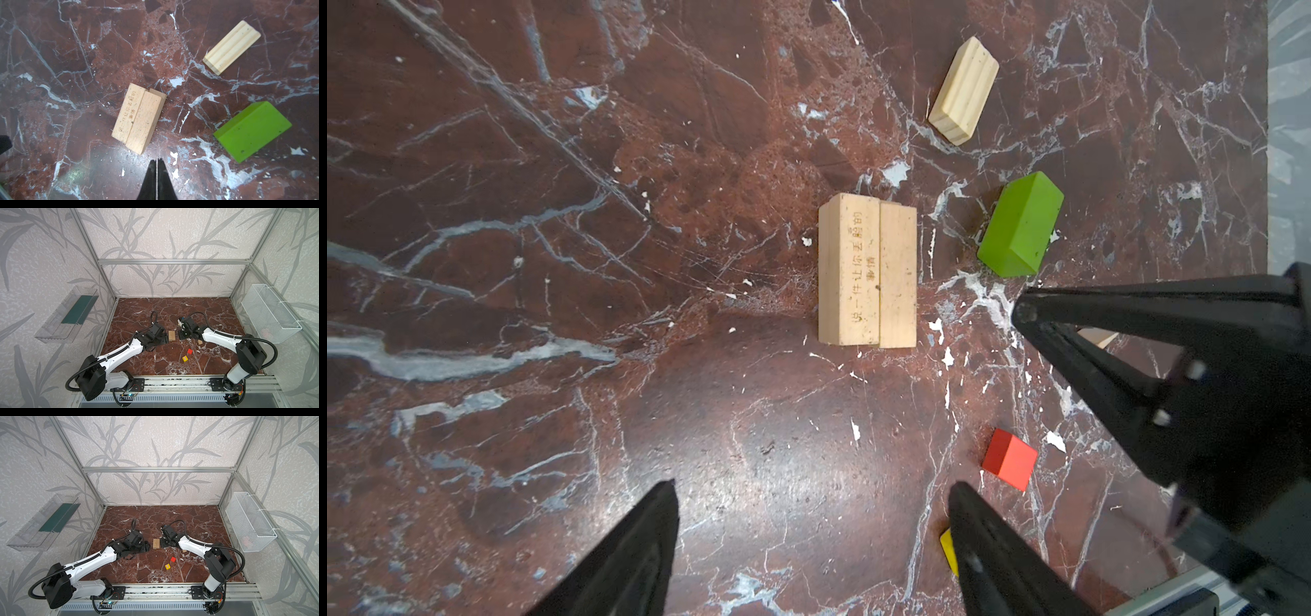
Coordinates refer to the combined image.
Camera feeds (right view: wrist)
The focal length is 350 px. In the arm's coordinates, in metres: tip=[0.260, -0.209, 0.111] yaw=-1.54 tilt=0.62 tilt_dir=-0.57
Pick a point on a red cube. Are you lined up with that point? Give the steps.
Red cube: at (1010, 459)
Spot straight below the gripper: (741, 413)
Offset right in the picture ≈ 0.189 m
Offset up in the picture ≈ -0.047 m
Picture right, in the arm's axes = (cos(yaw), sin(yaw)) = (cos(-1.54), sin(-1.54)) = (0.031, -1.000)
Picture up, in the arm's axes = (-sin(yaw), cos(yaw)) = (1.000, 0.031)
Move = offset right · picture right + offset up · picture up = 0.189 · (0.031, -1.000) + (-0.047) · (1.000, 0.031) = (-0.041, -0.190) m
Goal = tip + move = (0.260, -0.209) + (-0.041, -0.190) = (0.219, -0.399) m
Length of the move = √((-0.041)² + (-0.190)²) = 0.194 m
Lined up (within 0.02 m)? 0.194 ≥ 0.02, so no
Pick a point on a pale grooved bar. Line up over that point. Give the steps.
Pale grooved bar: at (963, 89)
Spot straight below the gripper: (741, 413)
Offset right in the picture ≈ 0.145 m
Offset up in the picture ≈ 0.192 m
Picture right, in the arm's axes = (cos(yaw), sin(yaw)) = (cos(-1.54), sin(-1.54)) = (0.031, -1.000)
Picture up, in the arm's axes = (-sin(yaw), cos(yaw)) = (1.000, 0.031)
Move = offset right · picture right + offset up · picture up = 0.145 · (0.031, -1.000) + 0.192 · (1.000, 0.031) = (0.196, -0.139) m
Goal = tip + move = (0.260, -0.209) + (0.196, -0.139) = (0.456, -0.348) m
Length of the move = √(0.196² + (-0.139)²) = 0.240 m
Lined up to begin with (within 0.02 m)? 0.240 ≥ 0.02, so no
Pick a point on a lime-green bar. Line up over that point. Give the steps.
Lime-green bar: at (1019, 223)
Spot straight below the gripper: (741, 413)
Offset right in the picture ≈ 0.180 m
Offset up in the picture ≈ 0.106 m
Picture right, in the arm's axes = (cos(yaw), sin(yaw)) = (cos(-1.54), sin(-1.54)) = (0.031, -1.000)
Picture up, in the arm's axes = (-sin(yaw), cos(yaw)) = (1.000, 0.031)
Move = offset right · picture right + offset up · picture up = 0.180 · (0.031, -1.000) + 0.106 · (1.000, 0.031) = (0.112, -0.177) m
Goal = tip + move = (0.260, -0.209) + (0.112, -0.177) = (0.372, -0.386) m
Length of the move = √(0.112² + (-0.177)²) = 0.209 m
Lined up to begin with (within 0.02 m)? 0.209 ≥ 0.02, so no
